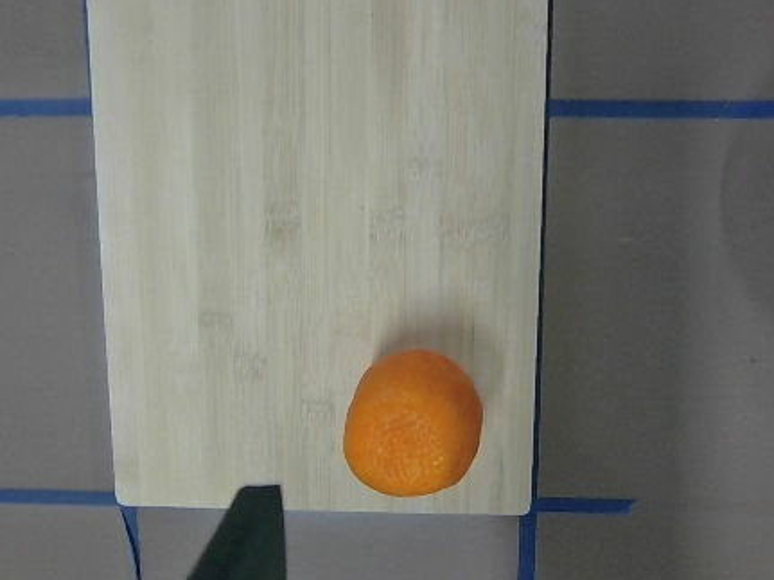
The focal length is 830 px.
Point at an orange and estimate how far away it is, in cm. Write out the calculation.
Pixel: (415, 421)
Edge pixels: (396, 496), (436, 349)
Span in the image = sqrt((436 - 396)^2 + (496 - 349)^2) = 152 px
Actual span ≈ 7.9 cm
Depth = focal length * actual span / span in the image = 830 * 7.9 / 152 = 43.1 cm
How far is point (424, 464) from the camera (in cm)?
41.6
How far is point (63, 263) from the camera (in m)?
0.478
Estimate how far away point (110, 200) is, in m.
0.464
